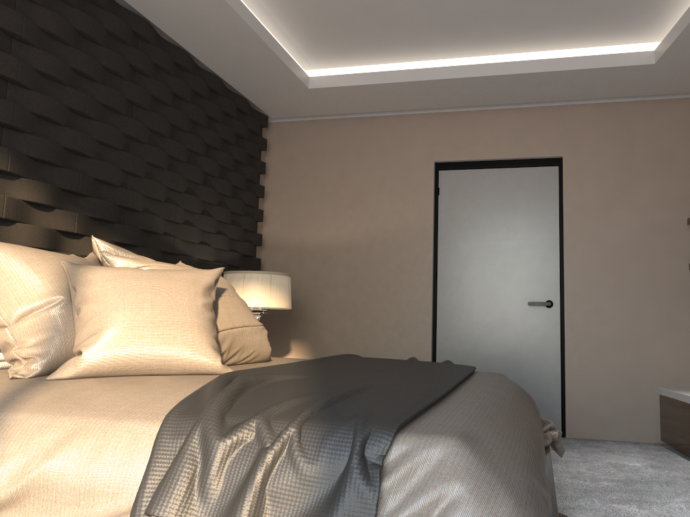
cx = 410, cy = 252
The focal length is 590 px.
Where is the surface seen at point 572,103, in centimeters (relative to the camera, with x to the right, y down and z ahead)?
(125, -115, 456)

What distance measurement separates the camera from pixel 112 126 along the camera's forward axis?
3165 mm

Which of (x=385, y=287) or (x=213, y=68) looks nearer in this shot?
(x=213, y=68)

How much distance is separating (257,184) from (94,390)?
3350mm

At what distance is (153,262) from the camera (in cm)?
224

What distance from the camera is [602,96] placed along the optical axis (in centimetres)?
440

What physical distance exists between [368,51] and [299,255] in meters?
1.74

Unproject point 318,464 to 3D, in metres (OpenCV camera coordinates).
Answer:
(-0.19, 0.44, 1.22)

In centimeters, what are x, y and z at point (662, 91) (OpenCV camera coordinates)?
(182, -117, 428)

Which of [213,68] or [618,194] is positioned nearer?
[213,68]

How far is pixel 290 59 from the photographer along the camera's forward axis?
404cm

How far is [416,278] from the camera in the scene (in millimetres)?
4667

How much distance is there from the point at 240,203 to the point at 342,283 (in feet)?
3.33

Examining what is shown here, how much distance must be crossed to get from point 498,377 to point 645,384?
6.89ft

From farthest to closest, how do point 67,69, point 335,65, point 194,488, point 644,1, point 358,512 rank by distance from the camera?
point 335,65 → point 644,1 → point 67,69 → point 194,488 → point 358,512

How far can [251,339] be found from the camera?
7.71ft

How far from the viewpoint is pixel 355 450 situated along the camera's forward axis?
3.97 feet

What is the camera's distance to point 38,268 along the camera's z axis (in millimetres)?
1944

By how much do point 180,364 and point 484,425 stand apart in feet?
3.23

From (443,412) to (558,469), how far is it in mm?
2154

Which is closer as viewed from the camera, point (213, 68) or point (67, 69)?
point (67, 69)

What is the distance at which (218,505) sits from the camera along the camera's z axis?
1.21m

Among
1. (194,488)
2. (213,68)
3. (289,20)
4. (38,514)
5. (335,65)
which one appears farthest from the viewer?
(335,65)
